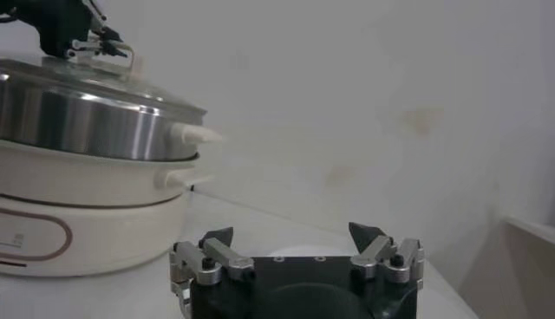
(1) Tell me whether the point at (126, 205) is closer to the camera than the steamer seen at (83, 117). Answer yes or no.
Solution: no
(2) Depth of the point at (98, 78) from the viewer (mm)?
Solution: 310 millimeters
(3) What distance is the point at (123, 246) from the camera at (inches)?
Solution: 13.7 inches
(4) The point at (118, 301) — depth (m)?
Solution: 0.315 meters
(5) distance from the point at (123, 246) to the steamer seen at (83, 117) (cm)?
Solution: 16.0 centimeters
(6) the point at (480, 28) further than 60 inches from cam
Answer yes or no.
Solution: no
